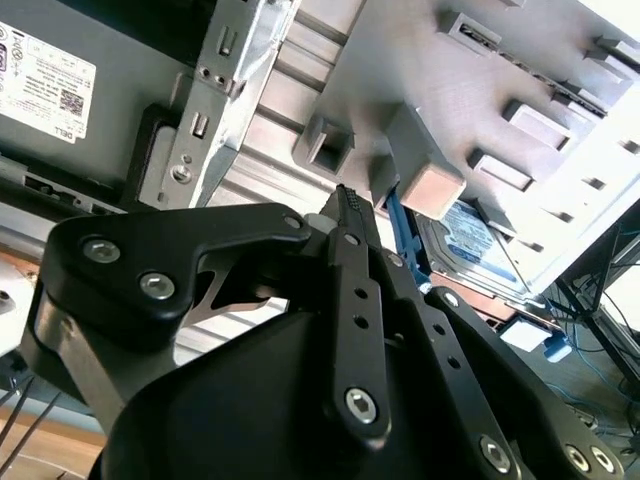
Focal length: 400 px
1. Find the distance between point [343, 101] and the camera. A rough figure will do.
0.33m
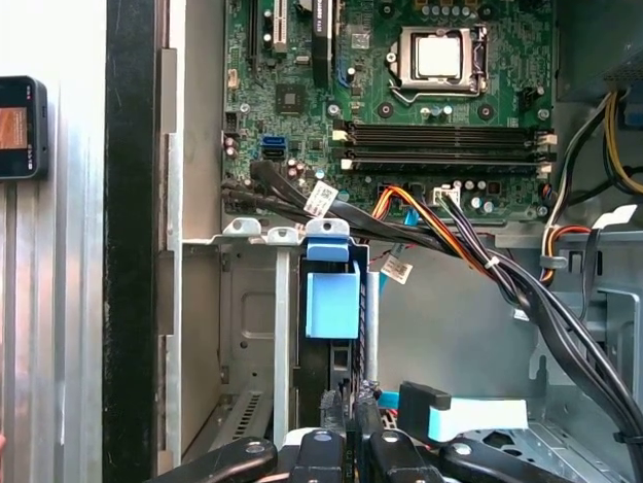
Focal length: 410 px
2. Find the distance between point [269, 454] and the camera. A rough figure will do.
0.10m
